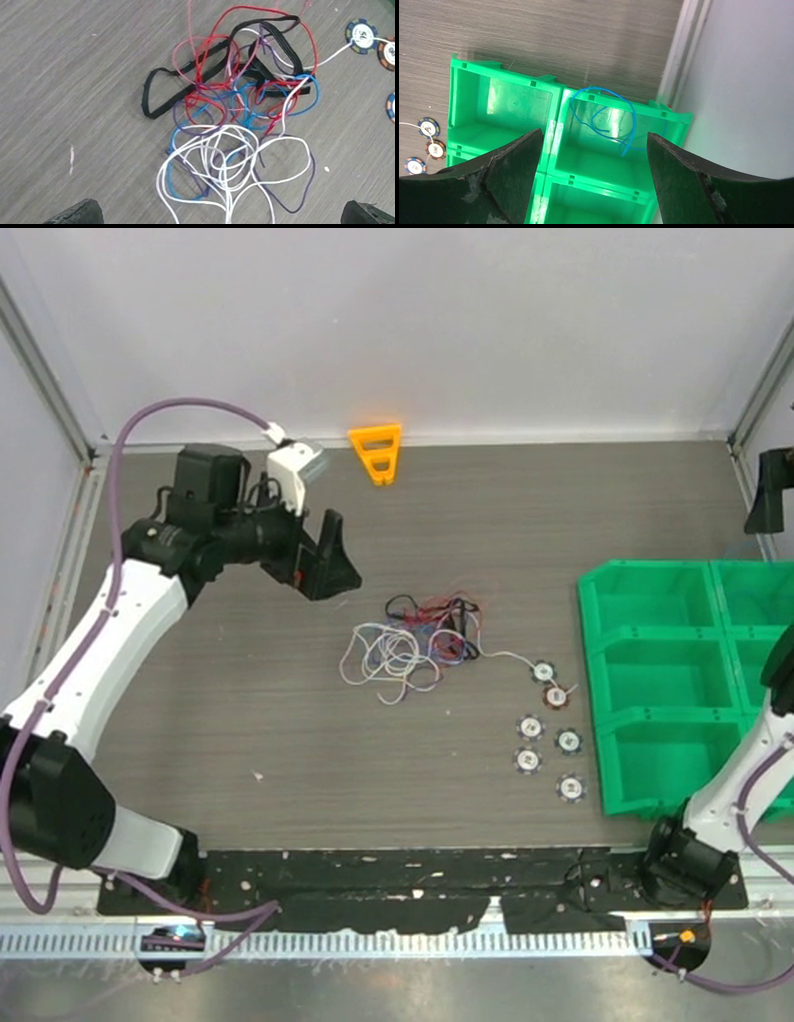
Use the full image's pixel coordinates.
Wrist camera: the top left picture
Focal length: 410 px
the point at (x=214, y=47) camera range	15.0 inches
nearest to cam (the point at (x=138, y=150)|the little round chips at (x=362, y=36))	the point at (x=138, y=150)
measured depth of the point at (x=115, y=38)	15.3 inches
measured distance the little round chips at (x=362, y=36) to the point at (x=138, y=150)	10.6 inches
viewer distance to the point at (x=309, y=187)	15.5 inches
